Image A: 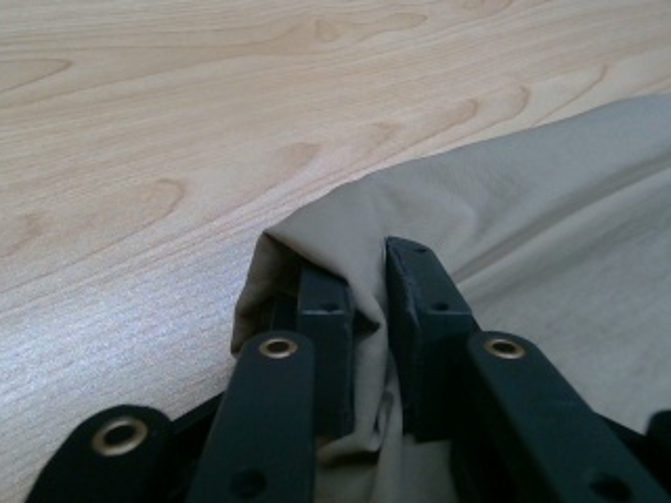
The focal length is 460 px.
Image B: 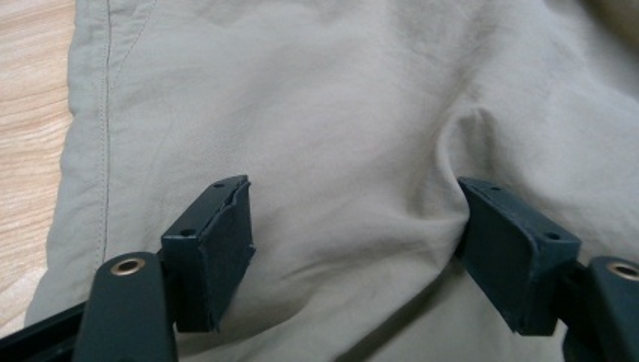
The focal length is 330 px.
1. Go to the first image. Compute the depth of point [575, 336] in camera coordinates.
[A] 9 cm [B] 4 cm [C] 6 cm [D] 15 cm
[D]
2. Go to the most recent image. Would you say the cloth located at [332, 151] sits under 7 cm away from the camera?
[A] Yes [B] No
[B]
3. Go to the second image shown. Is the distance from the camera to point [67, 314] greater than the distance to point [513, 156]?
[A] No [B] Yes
[A]
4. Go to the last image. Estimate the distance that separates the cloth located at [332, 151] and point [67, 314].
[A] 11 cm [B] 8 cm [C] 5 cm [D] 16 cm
[B]
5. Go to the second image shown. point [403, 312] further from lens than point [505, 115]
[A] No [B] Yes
[A]
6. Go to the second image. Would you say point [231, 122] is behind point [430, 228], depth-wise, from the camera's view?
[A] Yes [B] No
[A]
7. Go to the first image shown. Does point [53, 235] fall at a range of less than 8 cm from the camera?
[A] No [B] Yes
[A]
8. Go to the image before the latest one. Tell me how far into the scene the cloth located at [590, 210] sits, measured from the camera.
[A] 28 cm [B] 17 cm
[B]
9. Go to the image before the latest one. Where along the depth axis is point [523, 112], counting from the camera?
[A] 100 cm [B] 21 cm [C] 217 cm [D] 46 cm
[B]
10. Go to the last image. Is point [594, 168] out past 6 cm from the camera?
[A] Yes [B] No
[A]
